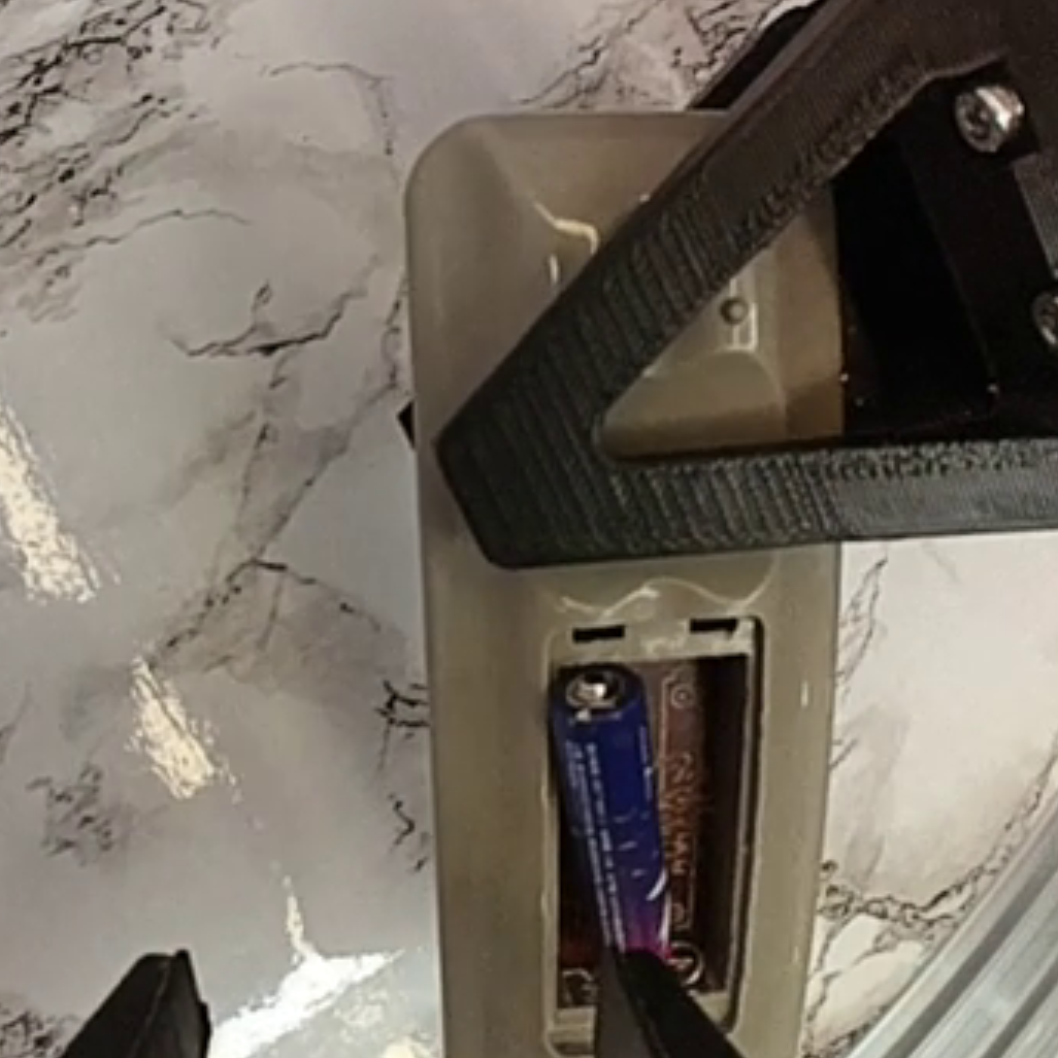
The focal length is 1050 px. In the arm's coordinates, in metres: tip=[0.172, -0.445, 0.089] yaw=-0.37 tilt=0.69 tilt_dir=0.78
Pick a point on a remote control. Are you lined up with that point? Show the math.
Remote control: at (468, 750)
Going straight down, the gripper lands at: (253, 868)
Offset right in the picture ≈ 0.013 m
Offset up in the picture ≈ 0.025 m
Picture right, in the arm's axes = (cos(yaw), sin(yaw)) = (cos(-0.37), sin(-0.37)) = (0.932, -0.362)
Picture up, in the arm's axes = (-sin(yaw), cos(yaw)) = (0.362, 0.932)
Move = offset right · picture right + offset up · picture up = 0.013 · (0.932, -0.362) + 0.025 · (0.362, 0.932) = (0.021, 0.019) m
Target = tip + move = (0.172, -0.445) + (0.021, 0.019) = (0.193, -0.426) m
Distance to move = √(0.021² + 0.019²) = 0.028 m
Lined up (within 0.02 m)? 0.028 ≥ 0.02, so no
